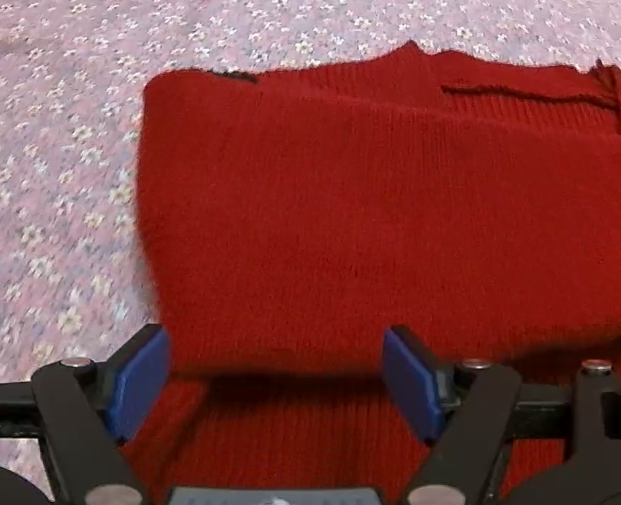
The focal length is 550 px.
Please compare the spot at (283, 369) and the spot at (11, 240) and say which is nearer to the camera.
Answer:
The spot at (283, 369)
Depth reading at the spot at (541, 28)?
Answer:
35.6 centimeters
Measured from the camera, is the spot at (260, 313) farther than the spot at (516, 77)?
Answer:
No
